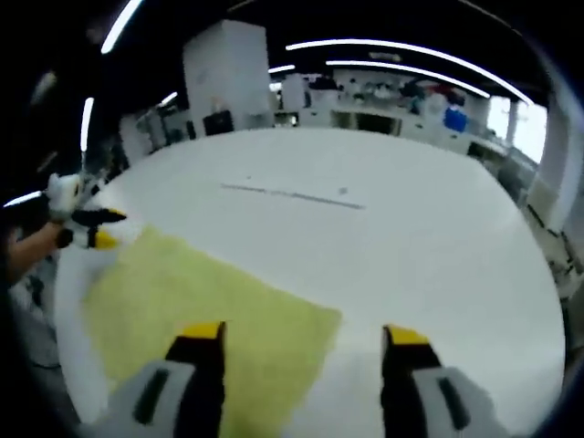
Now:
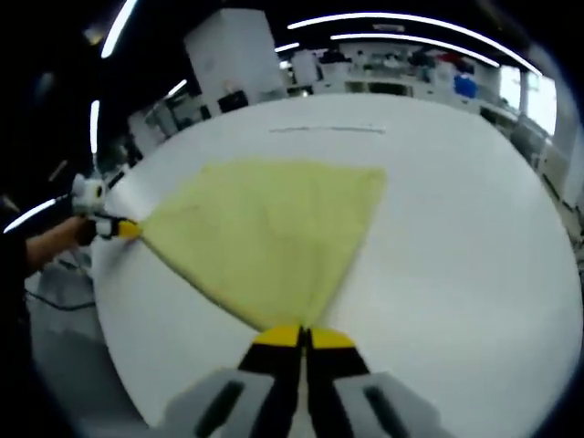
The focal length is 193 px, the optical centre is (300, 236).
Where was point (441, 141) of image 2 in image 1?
[435, 225]
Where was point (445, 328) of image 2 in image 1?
out of view
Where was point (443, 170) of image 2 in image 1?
[430, 296]
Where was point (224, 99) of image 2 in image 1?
[209, 118]
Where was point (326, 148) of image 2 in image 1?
[270, 240]
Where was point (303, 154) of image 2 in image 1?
[238, 249]
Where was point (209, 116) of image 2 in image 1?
[194, 135]
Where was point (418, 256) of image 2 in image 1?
out of view
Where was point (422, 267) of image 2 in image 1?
out of view
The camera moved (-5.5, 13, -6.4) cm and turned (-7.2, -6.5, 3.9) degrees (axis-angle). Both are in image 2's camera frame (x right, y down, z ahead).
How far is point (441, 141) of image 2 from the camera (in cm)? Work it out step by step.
Same point in image 1: (435, 225)
Lens distortion: too large to triangulate
Depth by eye ≈ 27.3 cm
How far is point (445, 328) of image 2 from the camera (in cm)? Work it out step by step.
Same point in image 1: out of view, so can't triangulate
Depth by eye ≈ 9.6 cm
